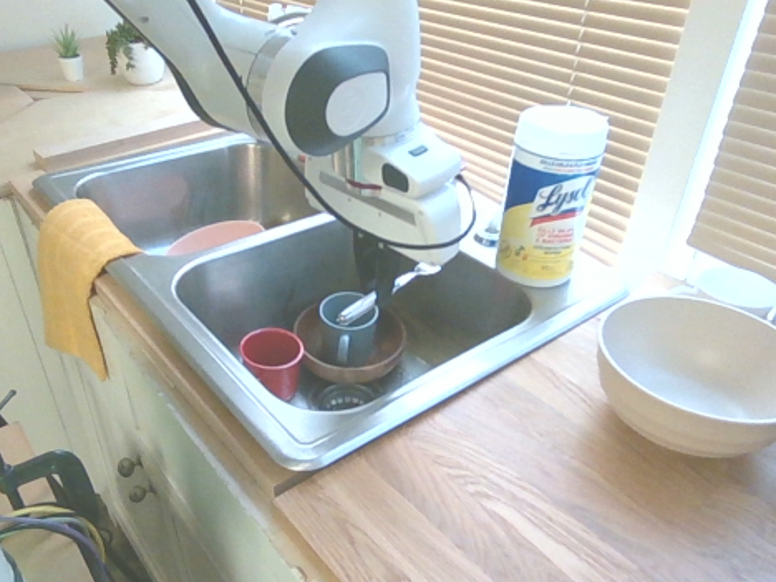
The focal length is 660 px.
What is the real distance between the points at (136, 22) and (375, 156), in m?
0.223
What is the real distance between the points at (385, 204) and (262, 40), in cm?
20.2
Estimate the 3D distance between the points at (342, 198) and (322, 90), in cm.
21.1
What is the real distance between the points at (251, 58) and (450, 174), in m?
0.200
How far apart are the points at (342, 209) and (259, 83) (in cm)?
21.8
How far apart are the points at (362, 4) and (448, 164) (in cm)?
15.4
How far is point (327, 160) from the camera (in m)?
0.678
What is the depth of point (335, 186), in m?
0.691
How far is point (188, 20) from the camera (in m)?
0.516
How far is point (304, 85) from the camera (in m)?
0.482
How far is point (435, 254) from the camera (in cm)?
61.8
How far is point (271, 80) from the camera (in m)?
0.495
